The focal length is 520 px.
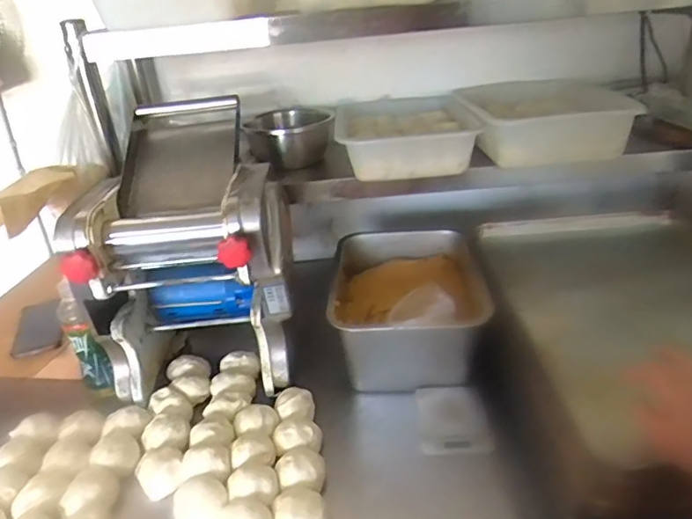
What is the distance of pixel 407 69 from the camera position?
1.195 metres

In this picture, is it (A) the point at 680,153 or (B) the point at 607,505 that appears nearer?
(B) the point at 607,505

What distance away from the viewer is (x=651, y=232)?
1.071 meters

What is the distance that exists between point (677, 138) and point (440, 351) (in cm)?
68.1

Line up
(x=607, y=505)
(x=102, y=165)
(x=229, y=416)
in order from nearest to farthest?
(x=607, y=505) < (x=229, y=416) < (x=102, y=165)

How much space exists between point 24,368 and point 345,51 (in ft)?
2.943

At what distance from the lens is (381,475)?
2.696ft

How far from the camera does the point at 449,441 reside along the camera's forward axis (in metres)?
0.787

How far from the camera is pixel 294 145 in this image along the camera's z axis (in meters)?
1.047

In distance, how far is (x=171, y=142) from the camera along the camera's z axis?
3.142 feet

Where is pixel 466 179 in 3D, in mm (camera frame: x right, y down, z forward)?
(230, -154, 1006)

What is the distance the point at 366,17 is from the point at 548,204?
76.2 centimetres

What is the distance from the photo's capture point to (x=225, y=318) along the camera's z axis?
0.914m

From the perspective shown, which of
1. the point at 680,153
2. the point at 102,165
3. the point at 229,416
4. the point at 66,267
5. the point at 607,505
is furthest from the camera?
the point at 680,153

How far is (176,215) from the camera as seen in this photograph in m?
0.754

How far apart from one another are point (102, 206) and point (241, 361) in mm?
359

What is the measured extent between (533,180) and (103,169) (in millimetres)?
838

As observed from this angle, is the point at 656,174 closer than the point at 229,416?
No

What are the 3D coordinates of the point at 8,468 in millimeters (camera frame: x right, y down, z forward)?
(-503, 311, 782)

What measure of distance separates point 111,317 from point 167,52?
0.581 meters

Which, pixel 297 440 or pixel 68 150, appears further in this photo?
pixel 68 150

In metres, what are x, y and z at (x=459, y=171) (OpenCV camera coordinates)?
(0.203, -0.157, 0.943)

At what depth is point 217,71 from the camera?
1.133 metres
